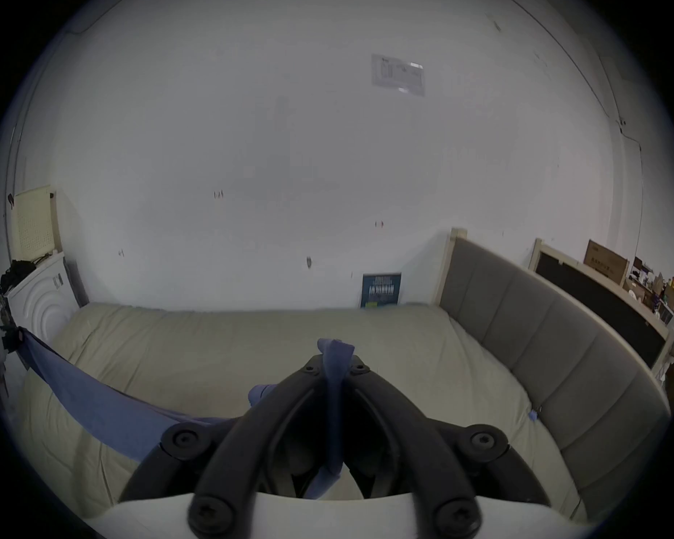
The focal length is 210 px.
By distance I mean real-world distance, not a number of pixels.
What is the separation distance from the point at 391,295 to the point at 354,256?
0.864 ft

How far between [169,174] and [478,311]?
49.40 inches

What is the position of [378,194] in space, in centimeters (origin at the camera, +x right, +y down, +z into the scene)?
(15.7, -28.4, 73.3)

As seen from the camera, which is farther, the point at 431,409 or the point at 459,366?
the point at 459,366

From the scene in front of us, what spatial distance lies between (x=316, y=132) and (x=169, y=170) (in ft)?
1.947

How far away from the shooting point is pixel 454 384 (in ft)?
1.430

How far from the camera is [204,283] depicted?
762mm

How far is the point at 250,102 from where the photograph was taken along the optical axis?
1.760 ft

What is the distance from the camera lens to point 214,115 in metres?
0.529

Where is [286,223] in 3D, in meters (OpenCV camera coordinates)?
(-0.187, -0.171, 0.731)

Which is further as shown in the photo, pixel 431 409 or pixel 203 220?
pixel 203 220

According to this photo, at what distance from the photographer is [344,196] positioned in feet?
2.371

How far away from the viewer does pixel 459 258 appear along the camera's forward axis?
71.7 centimetres

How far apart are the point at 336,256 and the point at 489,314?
1.951 ft

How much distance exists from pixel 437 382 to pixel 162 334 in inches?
36.49

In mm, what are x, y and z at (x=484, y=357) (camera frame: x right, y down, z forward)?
(451, 267, 489)

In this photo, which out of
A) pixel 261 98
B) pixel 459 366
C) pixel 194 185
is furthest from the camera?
pixel 194 185

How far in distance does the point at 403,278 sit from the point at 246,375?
0.717 m

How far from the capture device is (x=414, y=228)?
31.50 inches

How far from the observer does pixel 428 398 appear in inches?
16.25

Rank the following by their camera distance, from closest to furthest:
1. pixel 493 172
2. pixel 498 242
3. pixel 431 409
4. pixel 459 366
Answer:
1. pixel 431 409
2. pixel 459 366
3. pixel 493 172
4. pixel 498 242

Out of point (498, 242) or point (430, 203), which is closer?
point (430, 203)

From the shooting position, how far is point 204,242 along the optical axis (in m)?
0.705
